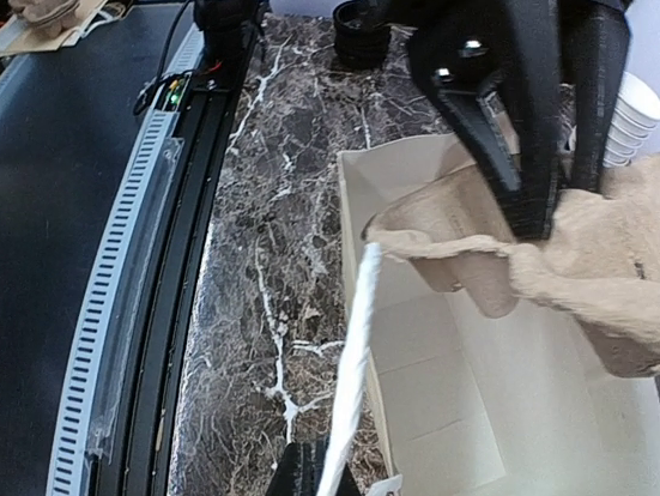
Query: Please tell me the depth of the spot at pixel (465, 58) as seen from the camera. Use m. Reply in plain English.
Result: From the viewpoint of this photo, the spot at pixel (465, 58) is 0.122m away.
Query: Please tell me the depth of the spot at pixel (373, 126) as seen from the camera. Use m. Reply in plain English.
Result: From the viewpoint of this photo, the spot at pixel (373, 126) is 0.567m away.
Query: Please tell me the depth of the spot at pixel (568, 182) as seen from the camera. Use m. Reply in plain English.
Result: From the viewpoint of this photo, the spot at pixel (568, 182) is 0.126m away.
Query: Please tell me the depth of the spot at pixel (268, 429) as seen from the camera. Use m. Reply in plain English.
Result: From the viewpoint of this photo, the spot at pixel (268, 429) is 0.363m away.
